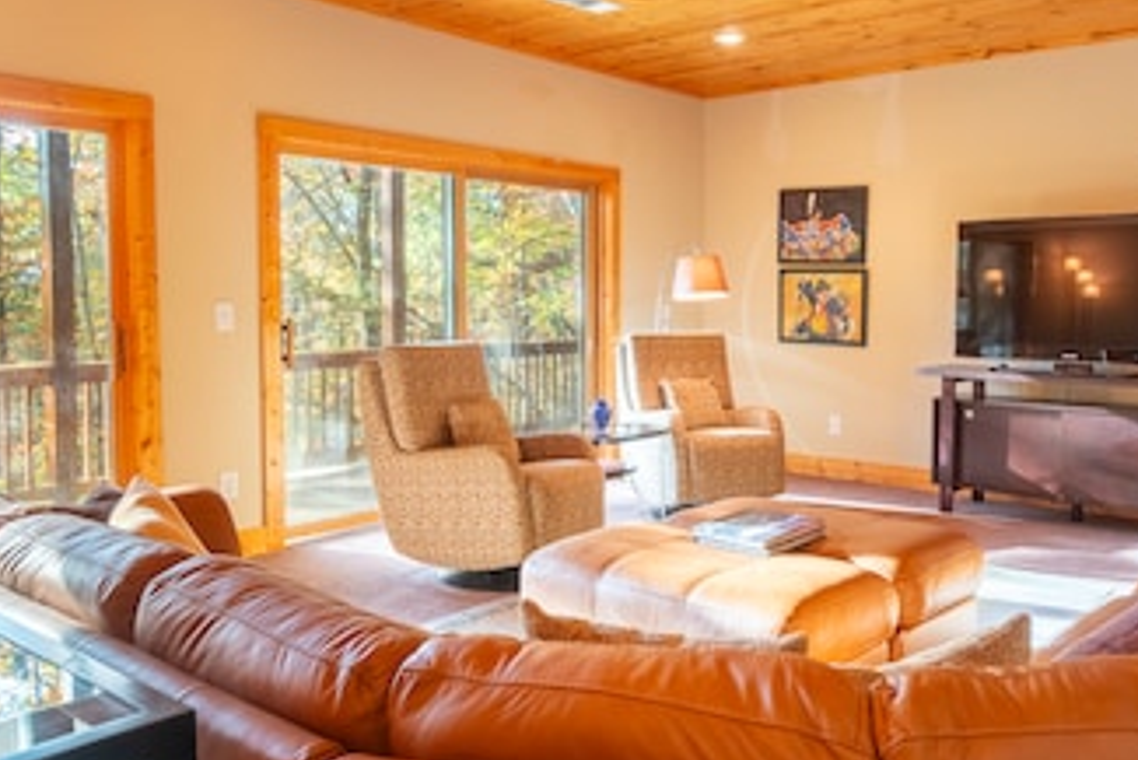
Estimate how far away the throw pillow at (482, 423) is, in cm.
434.8
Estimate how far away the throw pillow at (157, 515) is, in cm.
209.7
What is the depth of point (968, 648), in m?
1.515
